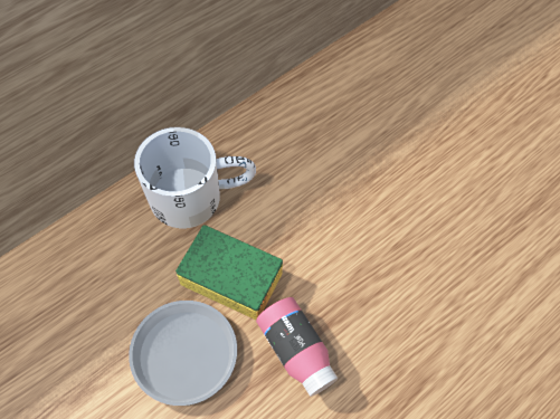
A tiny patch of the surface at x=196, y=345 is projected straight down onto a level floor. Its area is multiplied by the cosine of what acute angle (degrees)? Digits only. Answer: 0
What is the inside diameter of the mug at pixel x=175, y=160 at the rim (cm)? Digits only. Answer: 6.8
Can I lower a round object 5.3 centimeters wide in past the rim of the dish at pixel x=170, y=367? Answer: Yes.
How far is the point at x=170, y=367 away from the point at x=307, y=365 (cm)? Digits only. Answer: 13.2
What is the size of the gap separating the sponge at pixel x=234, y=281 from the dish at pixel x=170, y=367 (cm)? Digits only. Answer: 1.0
